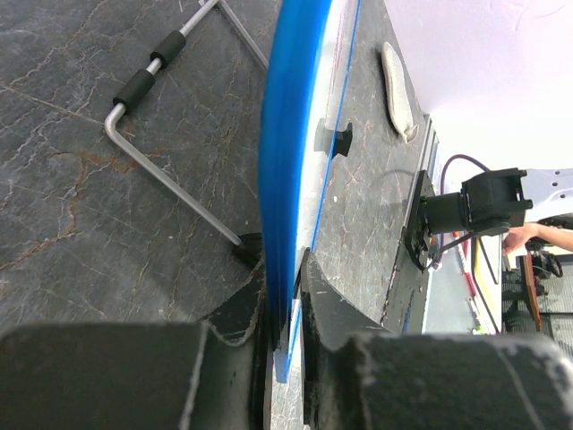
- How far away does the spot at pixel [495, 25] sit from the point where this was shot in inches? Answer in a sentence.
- The distance from the camera to the spot at pixel [495, 25] is 24.9 inches.
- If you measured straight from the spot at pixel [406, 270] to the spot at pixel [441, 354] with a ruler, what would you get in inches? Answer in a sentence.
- The distance from the spot at pixel [406, 270] to the spot at pixel [441, 354] is 19.3 inches.
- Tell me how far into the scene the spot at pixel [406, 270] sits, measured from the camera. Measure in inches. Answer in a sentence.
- From the look of it, the spot at pixel [406, 270] is 19.5 inches from the camera.
